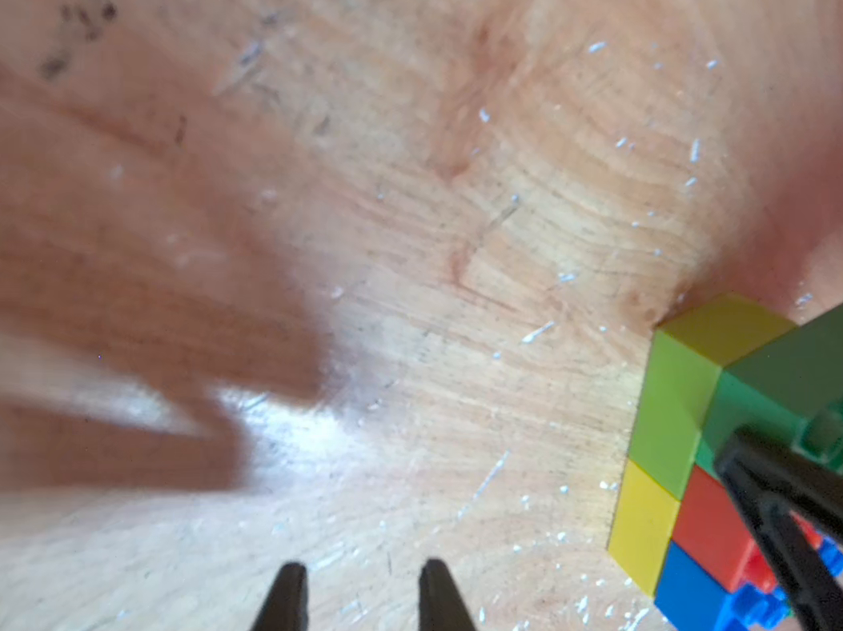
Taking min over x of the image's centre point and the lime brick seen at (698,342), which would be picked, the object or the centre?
the centre
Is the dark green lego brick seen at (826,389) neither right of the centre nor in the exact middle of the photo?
no
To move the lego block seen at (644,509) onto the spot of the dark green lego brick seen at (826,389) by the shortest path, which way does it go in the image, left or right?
right
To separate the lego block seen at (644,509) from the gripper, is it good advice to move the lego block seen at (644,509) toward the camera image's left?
no
